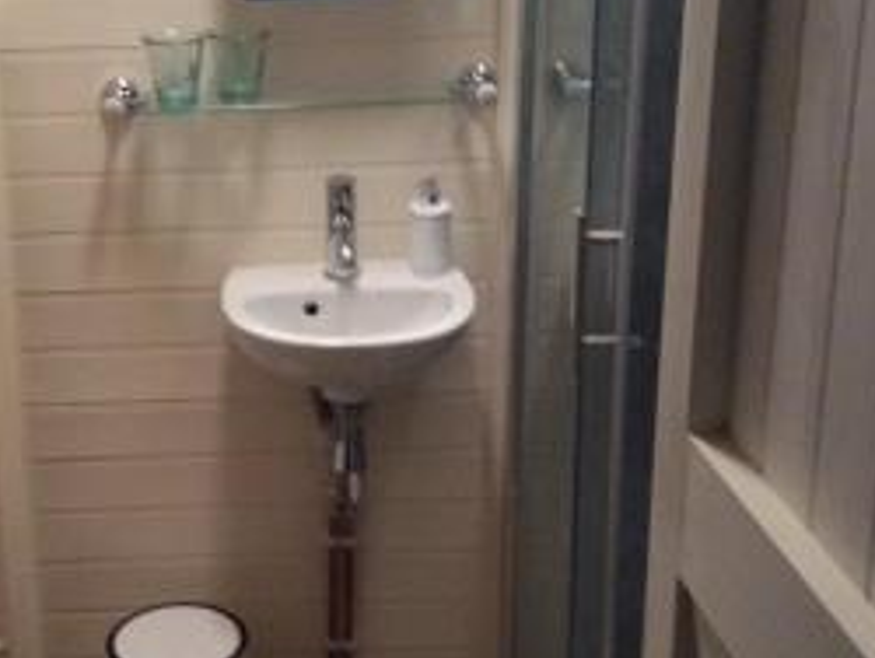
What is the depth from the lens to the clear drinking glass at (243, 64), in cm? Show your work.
Opposite edges: (237, 31), (237, 106)
Physical size across the view ≈ 12.8 cm
Size in the image = 106 − 31 = 75 px
Focal length ≈ 1400 px
Distance from the camera = focal length × physical size / size in the image = 1400 × 12.8 / 75 = 238.9 cm
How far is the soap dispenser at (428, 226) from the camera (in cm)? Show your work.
Opposite edges: (430, 177), (431, 276)
Physical size across the view ≈ 17.2 cm
Size in the image = √((431 − 430)² + (276 − 177)²) = 99 px
Distance from the camera = focal length × physical size / size in the image = 1400 × 17.2 / 99 = 243.2 cm
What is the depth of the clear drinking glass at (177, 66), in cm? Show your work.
Opposite edges: (173, 28), (173, 113)
Physical size across the view ≈ 14.2 cm
Size in the image = 113 − 28 = 85 px
Distance from the camera = focal length × physical size / size in the image = 1400 × 14.2 / 85 = 233.9 cm
